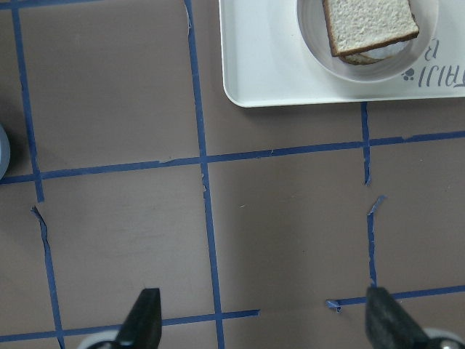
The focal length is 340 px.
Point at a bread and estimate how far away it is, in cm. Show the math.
Position in the image: (371, 22)
Edges: (328, 32), (418, 32)
Apparent size = 418 - 328 = 90 px
Real size ≈ 11.3 cm
Distance from the camera = focal length × real size / apparent size = 340 × 11.3 / 90 = 42.7 cm
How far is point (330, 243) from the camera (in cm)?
50.3
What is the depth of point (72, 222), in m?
0.489
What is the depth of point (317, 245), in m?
0.503
